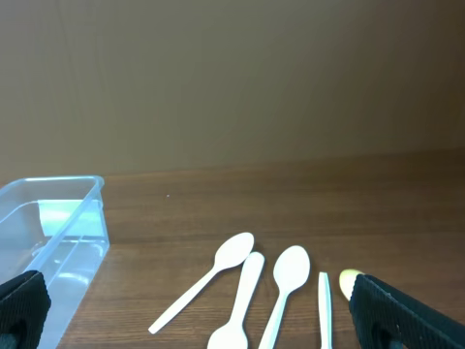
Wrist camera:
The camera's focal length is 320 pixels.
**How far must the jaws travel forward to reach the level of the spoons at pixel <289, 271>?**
I'd say 0.195 m.

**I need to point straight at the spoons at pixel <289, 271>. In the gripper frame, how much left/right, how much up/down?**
The gripper should go 0.097 m to the right and 0.168 m down.

